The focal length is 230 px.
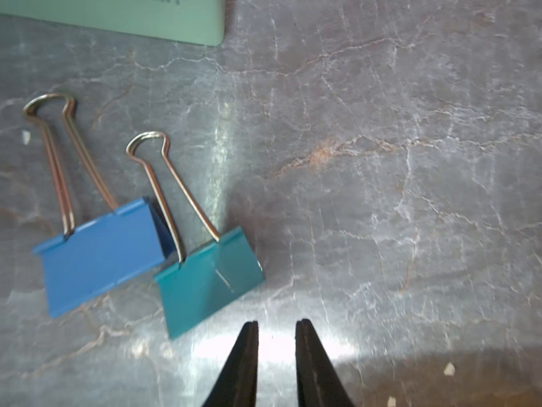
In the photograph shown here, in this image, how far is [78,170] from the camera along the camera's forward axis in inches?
4.79

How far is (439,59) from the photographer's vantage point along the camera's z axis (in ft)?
0.499

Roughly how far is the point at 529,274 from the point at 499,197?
0.207ft

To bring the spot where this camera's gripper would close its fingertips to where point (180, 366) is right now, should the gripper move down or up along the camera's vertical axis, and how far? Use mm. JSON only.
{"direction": "down", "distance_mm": 37}

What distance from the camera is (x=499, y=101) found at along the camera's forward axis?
0.160m

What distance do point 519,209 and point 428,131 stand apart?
9.5cm

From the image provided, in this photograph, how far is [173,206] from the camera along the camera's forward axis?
129 mm

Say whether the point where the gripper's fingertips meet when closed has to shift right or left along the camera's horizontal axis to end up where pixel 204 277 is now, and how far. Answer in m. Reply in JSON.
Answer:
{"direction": "left", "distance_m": 0.037}

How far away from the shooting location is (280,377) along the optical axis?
0.140m

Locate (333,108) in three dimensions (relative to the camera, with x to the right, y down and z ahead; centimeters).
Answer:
(3.9, -5.6, 14.2)

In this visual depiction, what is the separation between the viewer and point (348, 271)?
0.146m

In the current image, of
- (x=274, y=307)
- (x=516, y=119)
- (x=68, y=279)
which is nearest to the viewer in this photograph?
(x=68, y=279)

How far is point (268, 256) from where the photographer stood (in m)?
0.138

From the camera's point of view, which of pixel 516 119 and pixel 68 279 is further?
pixel 516 119

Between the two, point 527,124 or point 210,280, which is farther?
point 527,124

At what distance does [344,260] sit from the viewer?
14.5cm

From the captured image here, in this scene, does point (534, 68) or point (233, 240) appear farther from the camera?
point (534, 68)

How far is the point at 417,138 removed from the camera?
151 mm

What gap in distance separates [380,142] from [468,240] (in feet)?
0.310

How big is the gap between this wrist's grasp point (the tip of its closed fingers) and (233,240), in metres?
0.049

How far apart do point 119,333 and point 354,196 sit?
0.506 feet

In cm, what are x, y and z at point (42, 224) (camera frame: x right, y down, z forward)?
(-11.7, 1.0, 12.0)

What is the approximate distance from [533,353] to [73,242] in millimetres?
315

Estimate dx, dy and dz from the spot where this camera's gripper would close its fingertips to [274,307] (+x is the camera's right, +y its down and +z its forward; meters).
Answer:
(-0.001, 0.009, 0.043)

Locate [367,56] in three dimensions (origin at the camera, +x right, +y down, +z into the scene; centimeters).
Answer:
(6.2, -8.9, 14.4)

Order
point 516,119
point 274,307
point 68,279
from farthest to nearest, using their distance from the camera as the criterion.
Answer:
point 516,119 > point 274,307 > point 68,279

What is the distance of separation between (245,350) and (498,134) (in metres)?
0.215
